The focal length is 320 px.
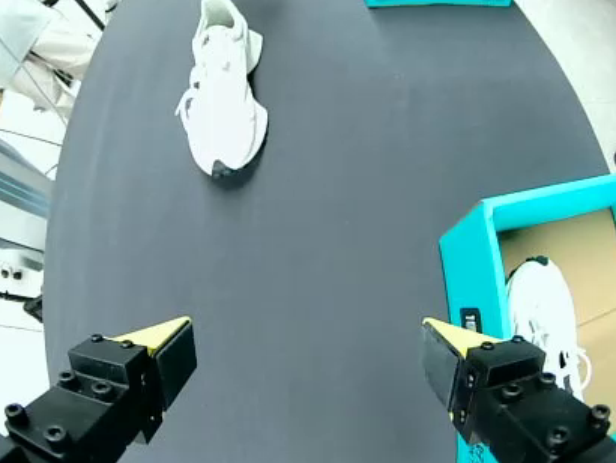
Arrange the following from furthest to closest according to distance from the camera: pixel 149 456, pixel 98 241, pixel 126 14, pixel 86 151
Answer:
1. pixel 126 14
2. pixel 86 151
3. pixel 98 241
4. pixel 149 456

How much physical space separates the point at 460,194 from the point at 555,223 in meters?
0.144

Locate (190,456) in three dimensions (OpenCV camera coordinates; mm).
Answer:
(-159, 310, 329)

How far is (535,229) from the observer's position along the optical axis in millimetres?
323

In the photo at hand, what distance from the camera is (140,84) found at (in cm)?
49.2

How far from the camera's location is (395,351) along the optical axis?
0.328m

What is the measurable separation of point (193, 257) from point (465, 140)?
38.9 centimetres

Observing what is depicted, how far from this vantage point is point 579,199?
0.762 ft

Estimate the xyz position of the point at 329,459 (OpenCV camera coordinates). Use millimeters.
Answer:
(25, 275, 307)

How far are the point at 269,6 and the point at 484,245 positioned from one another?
0.555 metres

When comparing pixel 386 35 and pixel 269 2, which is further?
pixel 269 2

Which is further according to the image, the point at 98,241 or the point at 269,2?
the point at 269,2

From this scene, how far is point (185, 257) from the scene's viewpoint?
15.50 inches

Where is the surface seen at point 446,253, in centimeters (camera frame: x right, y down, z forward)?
(15.2, 2.6, 32.3)

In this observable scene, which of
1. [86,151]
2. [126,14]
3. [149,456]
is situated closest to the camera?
[149,456]

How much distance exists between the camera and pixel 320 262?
36.5 centimetres

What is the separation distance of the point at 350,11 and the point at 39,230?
3.183ft

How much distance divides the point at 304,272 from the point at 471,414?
300mm

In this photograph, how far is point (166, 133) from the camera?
1.474 ft

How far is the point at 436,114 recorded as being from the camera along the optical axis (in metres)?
0.382

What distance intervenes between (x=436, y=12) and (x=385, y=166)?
0.334 metres

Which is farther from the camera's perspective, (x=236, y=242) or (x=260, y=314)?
(x=236, y=242)

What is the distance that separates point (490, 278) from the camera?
0.211m
